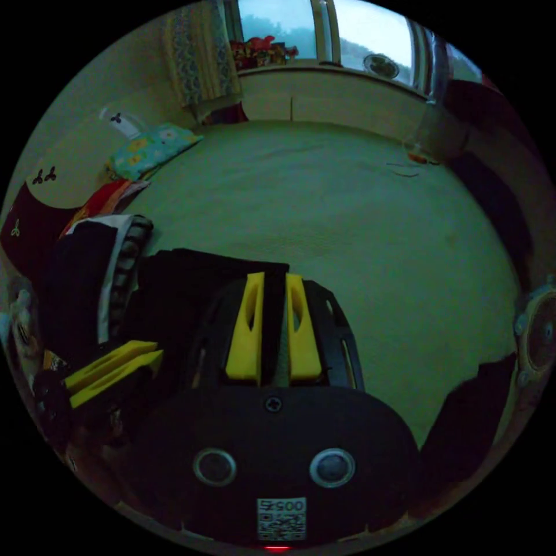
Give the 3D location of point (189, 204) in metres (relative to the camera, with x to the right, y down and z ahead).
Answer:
(-0.294, -0.254, 0.446)

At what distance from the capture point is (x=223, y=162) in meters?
0.583

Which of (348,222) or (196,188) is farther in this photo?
(196,188)

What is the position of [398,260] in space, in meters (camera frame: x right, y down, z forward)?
(0.260, -0.047, 0.296)

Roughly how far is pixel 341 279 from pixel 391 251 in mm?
150

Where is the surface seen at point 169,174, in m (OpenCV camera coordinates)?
(-0.577, -0.567, 0.628)

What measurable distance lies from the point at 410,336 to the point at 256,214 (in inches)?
16.84

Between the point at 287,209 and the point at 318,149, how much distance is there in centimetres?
53.3

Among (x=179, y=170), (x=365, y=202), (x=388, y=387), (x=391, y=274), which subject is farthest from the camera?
(x=179, y=170)

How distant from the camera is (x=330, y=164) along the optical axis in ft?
1.706

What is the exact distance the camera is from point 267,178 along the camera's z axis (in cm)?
47.3

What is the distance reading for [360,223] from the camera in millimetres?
351

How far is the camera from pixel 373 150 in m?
0.621

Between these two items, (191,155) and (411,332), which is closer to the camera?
(411,332)

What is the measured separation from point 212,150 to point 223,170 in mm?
399

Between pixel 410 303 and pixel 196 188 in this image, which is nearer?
pixel 410 303

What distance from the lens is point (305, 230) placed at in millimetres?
349

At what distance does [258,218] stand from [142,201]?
64.3 centimetres

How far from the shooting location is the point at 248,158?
576 millimetres

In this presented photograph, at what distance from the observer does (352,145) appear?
65.5cm

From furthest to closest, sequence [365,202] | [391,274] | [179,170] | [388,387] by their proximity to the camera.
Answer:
[179,170] → [365,202] → [391,274] → [388,387]

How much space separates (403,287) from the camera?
0.269 metres

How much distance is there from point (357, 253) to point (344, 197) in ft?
0.668
